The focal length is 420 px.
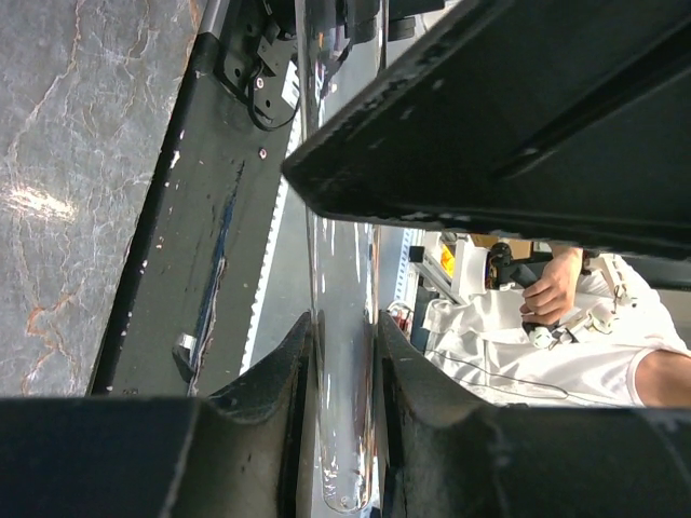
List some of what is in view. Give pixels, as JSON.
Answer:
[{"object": "thin clear rod", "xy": [343, 421]}]

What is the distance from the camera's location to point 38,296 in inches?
8.29

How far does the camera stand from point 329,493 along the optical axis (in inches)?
5.15

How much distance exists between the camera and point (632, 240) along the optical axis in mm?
66

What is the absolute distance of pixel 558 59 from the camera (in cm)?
5.8

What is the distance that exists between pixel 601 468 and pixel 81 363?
0.27m

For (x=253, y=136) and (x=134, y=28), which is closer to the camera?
(x=134, y=28)

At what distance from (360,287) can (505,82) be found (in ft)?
0.21

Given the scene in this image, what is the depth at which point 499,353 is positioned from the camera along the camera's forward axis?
0.96 metres

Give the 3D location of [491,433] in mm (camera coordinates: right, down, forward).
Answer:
(11, 13, 32)

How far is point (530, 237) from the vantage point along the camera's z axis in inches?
2.80

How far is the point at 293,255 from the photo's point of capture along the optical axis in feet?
1.36

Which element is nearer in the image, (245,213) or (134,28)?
(134,28)

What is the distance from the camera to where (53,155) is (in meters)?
0.21

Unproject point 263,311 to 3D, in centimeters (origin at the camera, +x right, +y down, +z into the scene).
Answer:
(-7.8, 4.5, 37.7)

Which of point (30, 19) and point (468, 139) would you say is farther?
point (30, 19)

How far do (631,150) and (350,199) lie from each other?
0.144 ft

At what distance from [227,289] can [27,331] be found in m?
0.14
